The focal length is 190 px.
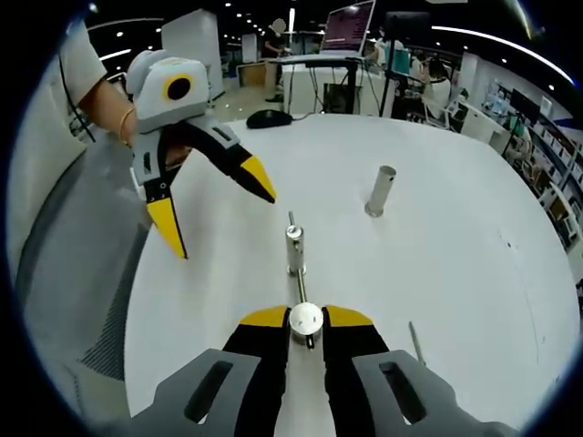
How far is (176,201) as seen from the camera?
0.251 metres

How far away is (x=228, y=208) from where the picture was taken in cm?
23.9

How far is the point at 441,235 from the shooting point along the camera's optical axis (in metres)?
0.211

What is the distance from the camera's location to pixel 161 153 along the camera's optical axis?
0.133m

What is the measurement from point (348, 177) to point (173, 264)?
10.52 inches

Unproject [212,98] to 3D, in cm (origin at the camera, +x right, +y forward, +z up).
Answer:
(-180.8, 305.5, 253.6)

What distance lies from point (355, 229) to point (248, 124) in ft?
1.177

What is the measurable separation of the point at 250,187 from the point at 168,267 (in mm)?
136

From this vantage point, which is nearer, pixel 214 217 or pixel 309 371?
pixel 309 371

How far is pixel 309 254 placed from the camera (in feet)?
0.647

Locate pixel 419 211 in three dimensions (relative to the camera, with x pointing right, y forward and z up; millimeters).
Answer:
(168, 238, 16)

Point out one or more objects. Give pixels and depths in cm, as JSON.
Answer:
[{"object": "loose cotter pin", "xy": [414, 342], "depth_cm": 13.1}]

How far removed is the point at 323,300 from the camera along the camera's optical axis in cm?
16.5

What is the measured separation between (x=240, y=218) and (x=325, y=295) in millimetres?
135

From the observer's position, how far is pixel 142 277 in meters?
0.168

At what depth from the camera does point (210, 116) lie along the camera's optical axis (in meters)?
0.168

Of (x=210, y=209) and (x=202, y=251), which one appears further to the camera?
(x=210, y=209)

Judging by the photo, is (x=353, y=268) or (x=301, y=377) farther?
(x=353, y=268)
